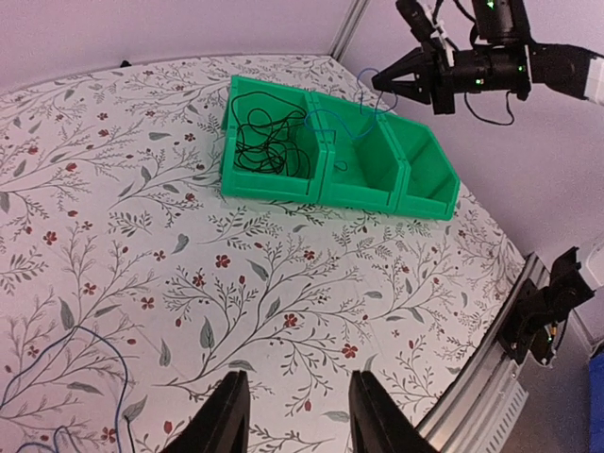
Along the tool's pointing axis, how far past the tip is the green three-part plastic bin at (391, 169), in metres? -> 0.369 metres more.
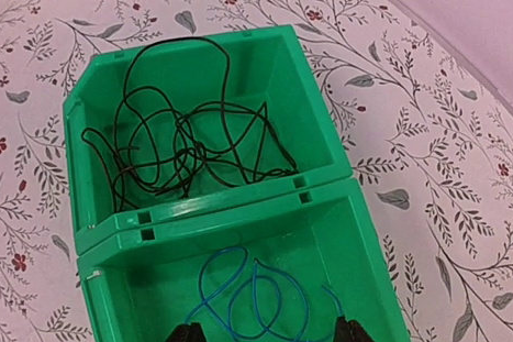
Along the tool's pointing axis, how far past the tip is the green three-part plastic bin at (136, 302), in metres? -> 0.107 metres more.
